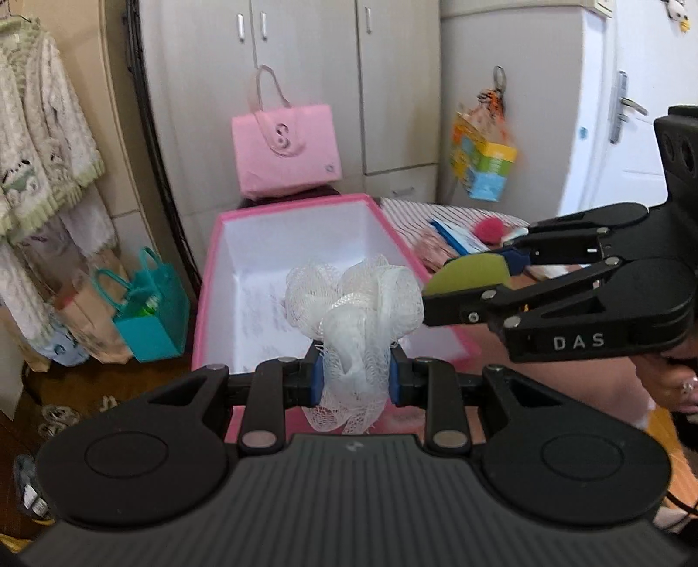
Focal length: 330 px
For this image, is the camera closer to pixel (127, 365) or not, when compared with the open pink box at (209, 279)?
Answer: No.
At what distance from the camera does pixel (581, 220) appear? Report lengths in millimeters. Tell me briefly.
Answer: Pixel (581, 220) lies at roughly 172 millimeters from the camera.
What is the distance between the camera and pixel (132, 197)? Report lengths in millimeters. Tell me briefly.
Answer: Measured from the camera, pixel (132, 197) is 1007 millimeters away.
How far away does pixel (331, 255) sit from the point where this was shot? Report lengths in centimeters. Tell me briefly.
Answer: Pixel (331, 255) lies at roughly 47.9 centimeters from the camera.
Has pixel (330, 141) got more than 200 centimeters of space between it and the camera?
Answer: No.
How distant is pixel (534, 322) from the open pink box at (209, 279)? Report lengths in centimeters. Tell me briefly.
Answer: The Euclidean distance from the open pink box at (209, 279) to pixel (534, 322) measures 28.4 centimeters.
